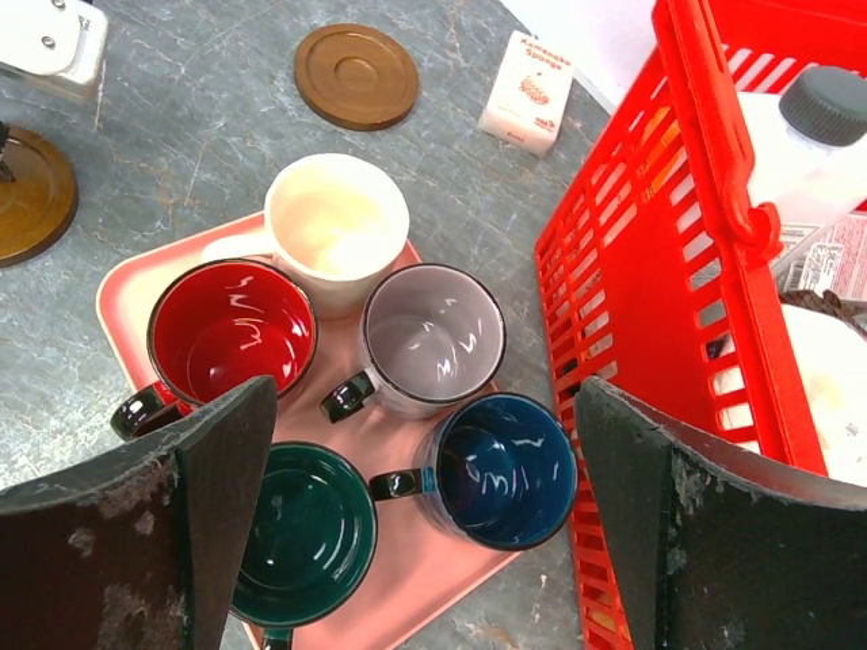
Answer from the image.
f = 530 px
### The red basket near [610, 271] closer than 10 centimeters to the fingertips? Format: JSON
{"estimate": false}

